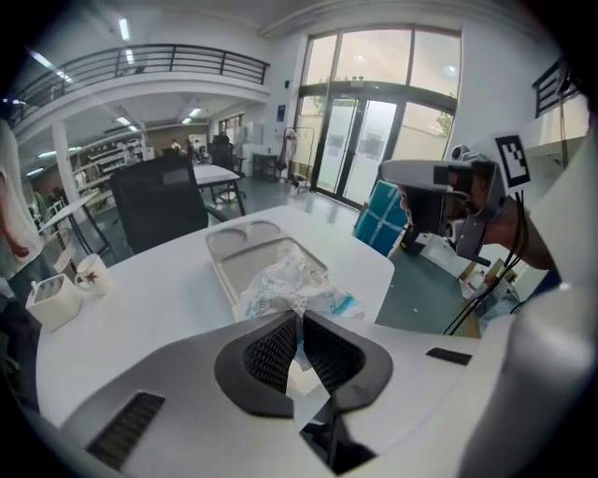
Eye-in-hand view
For the spot at pixel <181, 162> versus the box at <246, 246>, the deeper object is the spot at pixel <181, 162>.
Looking at the spot at pixel <424, 296> and the spot at pixel <297, 224>, what sits nearer the lens is the spot at pixel <297, 224>.
Along the camera's viewing axis, the spot at pixel <306, 192> is 359 cm out.
Comparing how far the spot at pixel <227, 141> and the spot at pixel <319, 145> are from the camera, the nearer is the spot at pixel <227, 141>.
Seen from the camera, the spot at pixel <206, 185> lies at a depth of 102 cm.
The distance separating the box at <246, 246> and the spot at pixel <227, 141> is roughly 306 cm.
